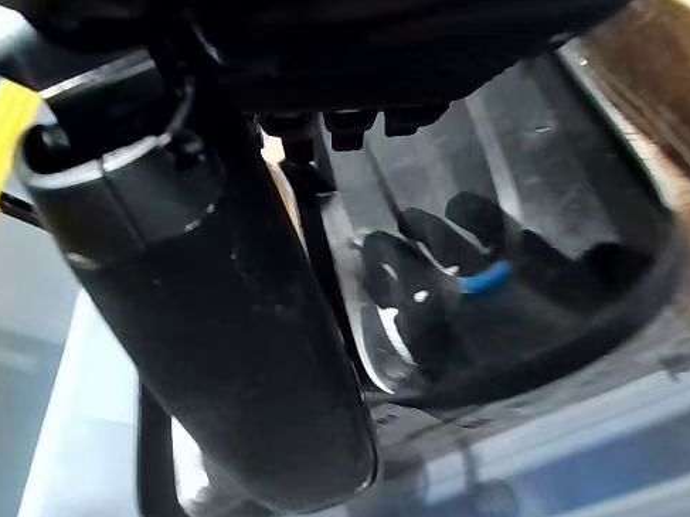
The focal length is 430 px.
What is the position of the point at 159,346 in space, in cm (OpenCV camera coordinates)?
(-2.9, 1.4, 6.4)

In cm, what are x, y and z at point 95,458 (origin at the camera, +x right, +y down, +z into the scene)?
(-16.2, 13.0, 26.5)

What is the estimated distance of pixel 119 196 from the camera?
0.052 meters

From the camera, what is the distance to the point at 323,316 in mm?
79

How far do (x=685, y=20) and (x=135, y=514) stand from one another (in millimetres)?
351

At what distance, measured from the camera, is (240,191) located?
6.0 centimetres

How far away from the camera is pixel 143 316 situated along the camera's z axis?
0.061 metres

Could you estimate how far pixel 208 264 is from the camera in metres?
0.060

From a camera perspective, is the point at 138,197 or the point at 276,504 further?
the point at 276,504

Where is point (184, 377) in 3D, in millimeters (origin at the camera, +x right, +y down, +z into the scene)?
(-26, 20, 68)

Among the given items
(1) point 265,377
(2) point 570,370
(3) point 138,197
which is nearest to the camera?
(3) point 138,197

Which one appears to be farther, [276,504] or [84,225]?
[276,504]

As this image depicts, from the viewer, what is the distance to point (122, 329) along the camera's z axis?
62 millimetres

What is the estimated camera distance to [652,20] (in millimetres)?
152

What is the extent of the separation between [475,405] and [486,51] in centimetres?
13.8

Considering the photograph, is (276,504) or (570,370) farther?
(570,370)

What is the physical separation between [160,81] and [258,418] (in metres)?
0.058

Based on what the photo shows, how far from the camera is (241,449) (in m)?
0.081

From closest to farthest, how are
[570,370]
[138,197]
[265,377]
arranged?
1. [138,197]
2. [265,377]
3. [570,370]

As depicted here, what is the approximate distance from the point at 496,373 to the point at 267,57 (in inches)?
5.42

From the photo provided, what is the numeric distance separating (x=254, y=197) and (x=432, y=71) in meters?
0.031

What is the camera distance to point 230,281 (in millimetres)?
62
